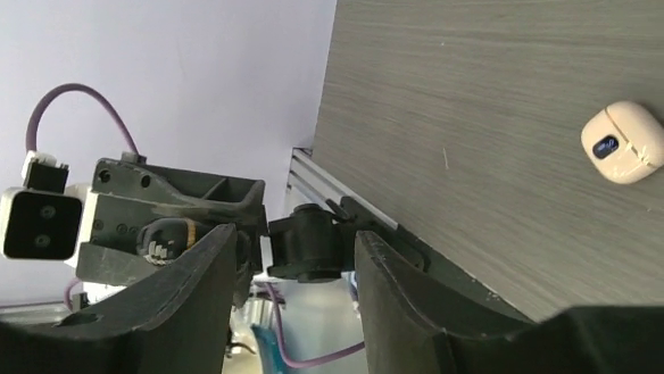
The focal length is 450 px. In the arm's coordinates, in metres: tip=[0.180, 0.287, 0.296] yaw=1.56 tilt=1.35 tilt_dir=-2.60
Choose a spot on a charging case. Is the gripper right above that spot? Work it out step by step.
Charging case: pixel (622, 140)
Spot straight below the gripper: right of the picture
Offset right in the picture ≈ -0.041 m
Offset up in the picture ≈ 0.065 m
Picture right, in the arm's axes = (cos(yaw), sin(yaw)) = (cos(1.56), sin(1.56)) = (0.011, 1.000)
Picture up, in the arm's axes = (-sin(yaw), cos(yaw)) = (-1.000, 0.011)
Move = offset right * picture right + offset up * picture up = -0.041 * (0.011, 1.000) + 0.065 * (-1.000, 0.011) = (-0.065, -0.040) m
New position = tip + move = (0.180, 0.287) + (-0.065, -0.040) = (0.115, 0.247) m
Distance to move = sqrt((-0.065)^2 + (-0.040)^2) = 0.076 m
Lined up (within 0.02 m)? 0.076 >= 0.02, so no
